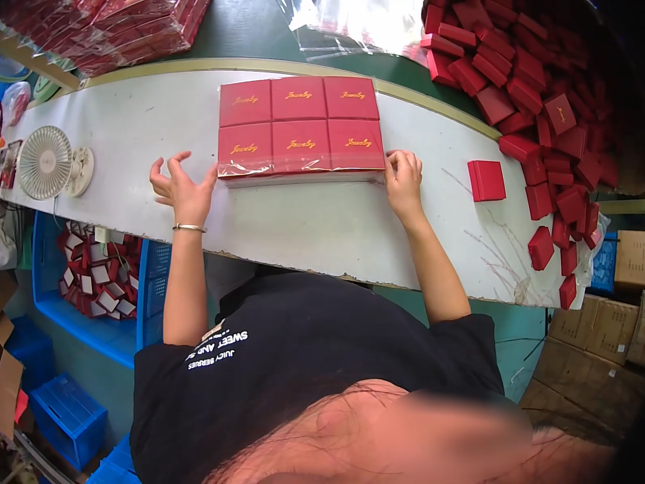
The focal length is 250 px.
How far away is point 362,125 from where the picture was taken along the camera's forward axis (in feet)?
1.263

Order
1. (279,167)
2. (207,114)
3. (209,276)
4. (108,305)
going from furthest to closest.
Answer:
(108,305), (209,276), (207,114), (279,167)

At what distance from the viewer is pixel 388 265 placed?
18.70 inches

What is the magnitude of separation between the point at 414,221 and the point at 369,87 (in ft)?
0.836

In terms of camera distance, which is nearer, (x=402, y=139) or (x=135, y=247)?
(x=402, y=139)

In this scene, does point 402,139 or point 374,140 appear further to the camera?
point 402,139

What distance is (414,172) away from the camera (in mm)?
397

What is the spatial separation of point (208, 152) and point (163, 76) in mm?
267

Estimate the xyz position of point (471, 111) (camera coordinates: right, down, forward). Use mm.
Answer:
(389, -327, 486)

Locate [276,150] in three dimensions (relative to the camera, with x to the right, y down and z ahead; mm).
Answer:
(-71, -145, 372)

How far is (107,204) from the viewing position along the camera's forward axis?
411 millimetres

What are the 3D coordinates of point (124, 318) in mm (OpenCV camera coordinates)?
(-972, 381, 901)

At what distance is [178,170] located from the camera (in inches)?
13.57

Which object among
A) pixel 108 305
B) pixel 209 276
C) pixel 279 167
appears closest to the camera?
pixel 279 167

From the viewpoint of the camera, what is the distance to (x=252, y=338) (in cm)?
24.8

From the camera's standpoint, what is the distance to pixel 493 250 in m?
0.504

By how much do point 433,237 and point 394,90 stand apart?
34.1 cm

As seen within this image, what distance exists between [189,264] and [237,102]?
0.282 m

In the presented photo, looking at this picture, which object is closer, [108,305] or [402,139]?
[402,139]

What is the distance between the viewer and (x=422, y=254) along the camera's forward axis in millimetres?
397

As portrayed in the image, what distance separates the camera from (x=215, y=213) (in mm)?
435

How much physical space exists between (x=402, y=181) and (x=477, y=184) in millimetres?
231

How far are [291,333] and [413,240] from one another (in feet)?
0.858
